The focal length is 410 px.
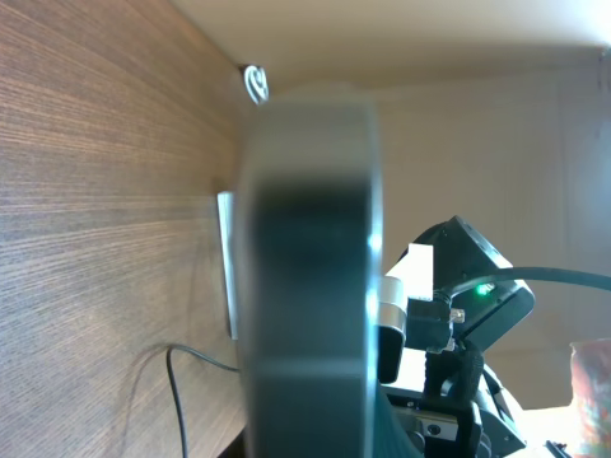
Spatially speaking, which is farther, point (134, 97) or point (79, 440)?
point (134, 97)

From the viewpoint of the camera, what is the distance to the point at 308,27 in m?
0.575

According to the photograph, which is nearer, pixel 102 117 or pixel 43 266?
pixel 43 266

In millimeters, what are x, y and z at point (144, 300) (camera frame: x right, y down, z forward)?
(-137, 62, 361)

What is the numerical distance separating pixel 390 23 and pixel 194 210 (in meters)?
0.387

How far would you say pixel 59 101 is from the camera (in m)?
0.276

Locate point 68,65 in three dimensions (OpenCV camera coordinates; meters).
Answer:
(-0.160, -0.111, 0.287)

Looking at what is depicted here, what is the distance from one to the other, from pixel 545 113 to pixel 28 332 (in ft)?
3.223

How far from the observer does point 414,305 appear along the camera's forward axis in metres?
0.147

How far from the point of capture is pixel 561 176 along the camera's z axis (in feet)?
2.896

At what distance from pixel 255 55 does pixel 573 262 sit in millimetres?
811

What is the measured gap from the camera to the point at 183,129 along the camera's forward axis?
0.468 meters

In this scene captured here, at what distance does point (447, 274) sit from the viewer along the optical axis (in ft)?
0.763

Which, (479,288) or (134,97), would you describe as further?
(134,97)

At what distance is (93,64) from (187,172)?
0.543 ft

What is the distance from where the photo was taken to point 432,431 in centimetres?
18.6

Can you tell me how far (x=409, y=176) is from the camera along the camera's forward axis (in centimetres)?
91.4
